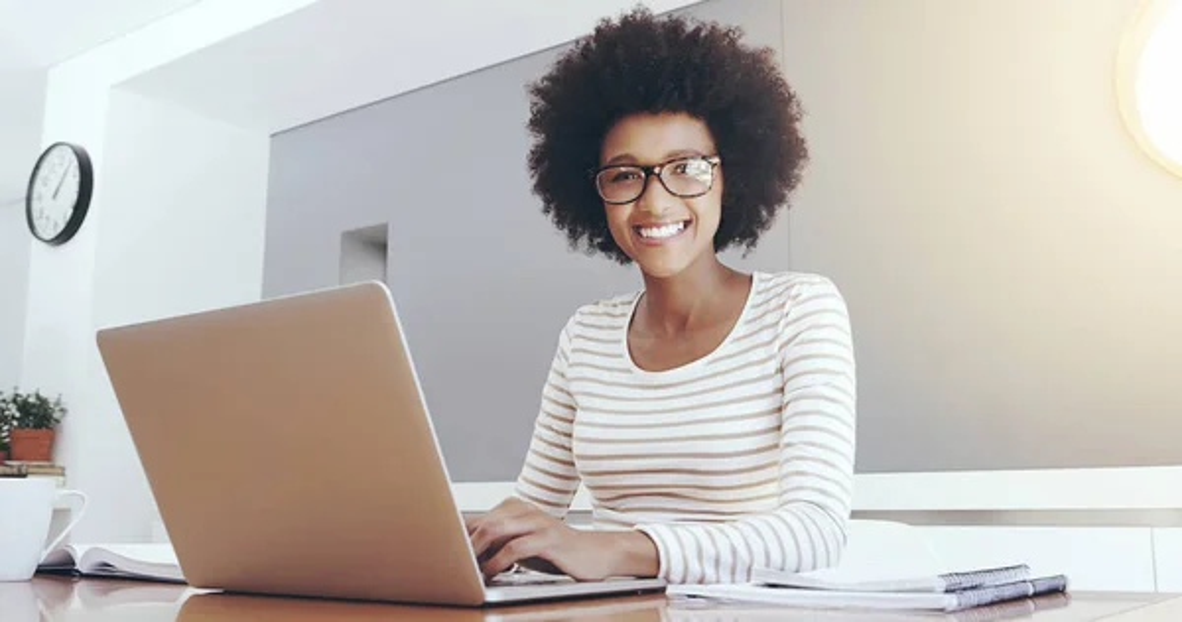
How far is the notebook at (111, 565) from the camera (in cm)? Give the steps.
Edges: (39, 565), (184, 577)
True size ≈ 13.6 cm
Size in the image = √((184 - 39)² + (577 - 565)²) = 145 px
Focal length ≈ 1100 px
Depth = focal length · true size / size in the image = 1100 · 13.6 / 145 = 103.2 cm
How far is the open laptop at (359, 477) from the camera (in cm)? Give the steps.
Edges: (97, 335), (661, 587)
True size ≈ 41.0 cm
Size in the image = √((661 - 97)² + (587 - 335)²) = 618 px
Depth = focal length · true size / size in the image = 1100 · 41.0 / 618 = 73.0 cm
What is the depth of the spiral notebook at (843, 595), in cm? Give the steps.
Edges: (692, 600), (1067, 577)
True size ≈ 25.0 cm
Size in the image = √((1067 - 692)² + (600 - 577)²) = 376 px
Depth = focal length · true size / size in the image = 1100 · 25.0 / 376 = 73.1 cm
